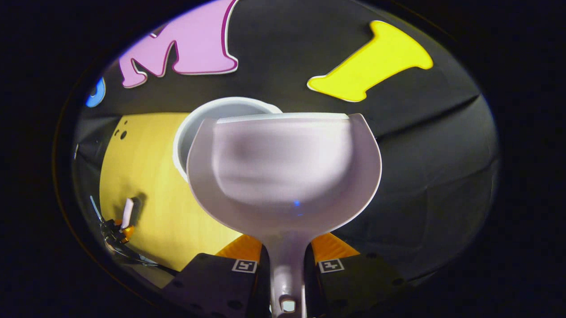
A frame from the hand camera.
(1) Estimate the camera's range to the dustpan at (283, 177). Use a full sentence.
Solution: The scene depth at the dustpan at (283, 177) is 15.7 centimetres.
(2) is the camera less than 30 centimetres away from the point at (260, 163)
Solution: yes
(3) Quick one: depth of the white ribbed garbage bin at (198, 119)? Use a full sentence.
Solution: The white ribbed garbage bin at (198, 119) appears at a camera distance of 25.1 centimetres.
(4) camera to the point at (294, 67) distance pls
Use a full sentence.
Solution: As far as I can tell, the point at (294, 67) is 23.8 centimetres from the camera.
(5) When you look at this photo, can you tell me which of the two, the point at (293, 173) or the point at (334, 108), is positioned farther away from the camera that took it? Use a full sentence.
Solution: From the camera's viewpoint, the farther of the point at (293, 173) and the point at (334, 108) is the point at (334, 108).
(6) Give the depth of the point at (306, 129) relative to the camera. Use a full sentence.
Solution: The distance from the camera to the point at (306, 129) is 16.5 centimetres.
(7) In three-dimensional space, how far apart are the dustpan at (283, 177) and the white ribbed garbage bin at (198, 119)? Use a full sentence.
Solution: The distance from the dustpan at (283, 177) to the white ribbed garbage bin at (198, 119) is 23.2 centimetres.
